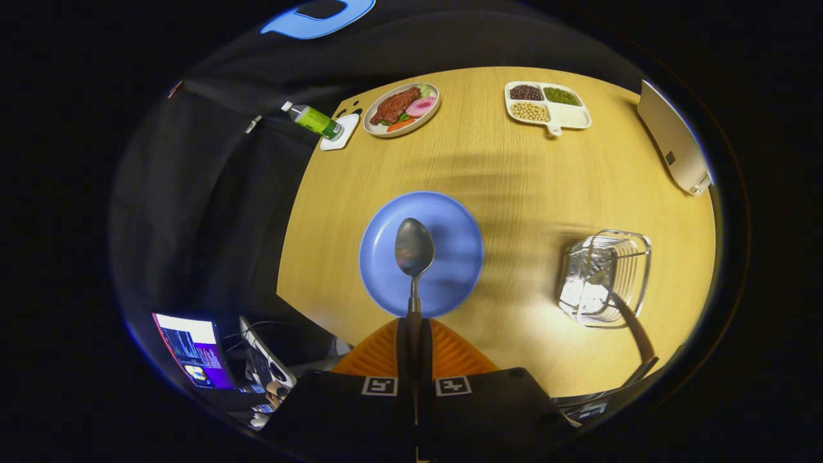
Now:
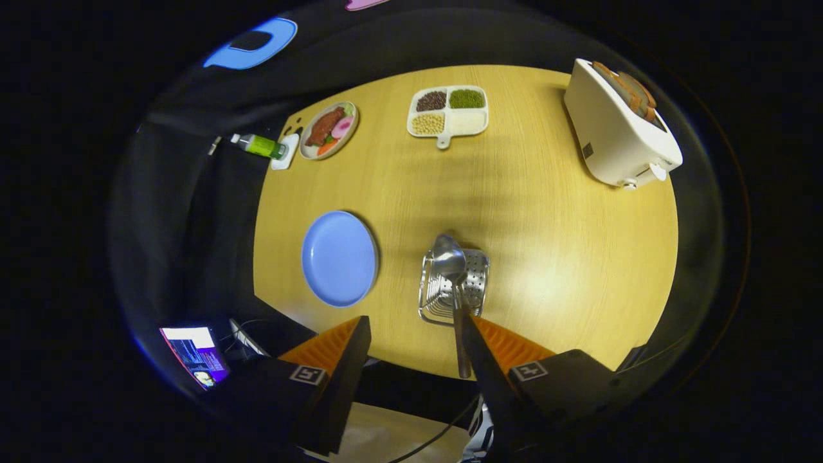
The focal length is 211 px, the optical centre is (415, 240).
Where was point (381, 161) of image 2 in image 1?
[478, 142]
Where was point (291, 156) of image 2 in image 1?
[348, 135]
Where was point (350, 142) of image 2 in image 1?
[431, 121]
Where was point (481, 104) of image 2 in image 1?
[577, 103]
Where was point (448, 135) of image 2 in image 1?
[557, 125]
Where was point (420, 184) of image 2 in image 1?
[531, 170]
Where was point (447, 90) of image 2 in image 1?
[539, 86]
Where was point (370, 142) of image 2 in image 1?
[459, 122]
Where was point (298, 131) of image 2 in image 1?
[357, 112]
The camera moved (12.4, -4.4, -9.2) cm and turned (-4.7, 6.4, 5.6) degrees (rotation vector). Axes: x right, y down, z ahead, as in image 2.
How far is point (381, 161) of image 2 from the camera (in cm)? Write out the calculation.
Match in image 1: (478, 142)
Lens distortion: too large to triangulate
Depth by eye ≈ 40.3 cm
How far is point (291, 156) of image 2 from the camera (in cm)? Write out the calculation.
Match in image 1: (348, 135)
Lens distortion: too large to triangulate
Depth by eye ≈ 53.1 cm
